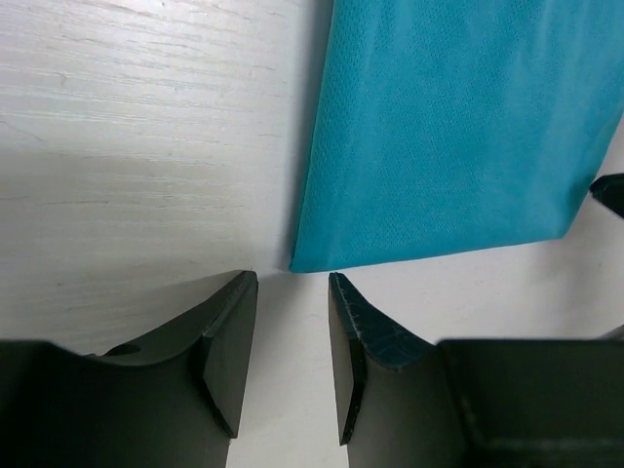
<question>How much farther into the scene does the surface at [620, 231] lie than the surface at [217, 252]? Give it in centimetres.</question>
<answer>Relative to the camera, the surface at [620, 231] is deeper than the surface at [217, 252] by 23.0 centimeters.</answer>
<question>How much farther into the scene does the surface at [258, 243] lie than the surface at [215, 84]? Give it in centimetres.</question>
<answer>Relative to the camera, the surface at [258, 243] is deeper than the surface at [215, 84] by 2.9 centimeters.</answer>
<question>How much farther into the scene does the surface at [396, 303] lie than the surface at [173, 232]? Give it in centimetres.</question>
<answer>Relative to the camera, the surface at [396, 303] is deeper than the surface at [173, 232] by 8.1 centimeters.</answer>
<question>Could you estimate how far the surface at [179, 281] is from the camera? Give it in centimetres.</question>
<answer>The image puts the surface at [179, 281] at a depth of 13.4 centimeters.</answer>
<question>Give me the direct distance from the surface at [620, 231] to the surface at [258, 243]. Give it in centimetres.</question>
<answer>A straight line from the surface at [620, 231] to the surface at [258, 243] would be 39.3 centimeters long.</answer>
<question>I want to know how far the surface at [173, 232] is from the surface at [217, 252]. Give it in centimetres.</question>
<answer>The surface at [173, 232] and the surface at [217, 252] sit about 1.8 centimeters from each other.</answer>
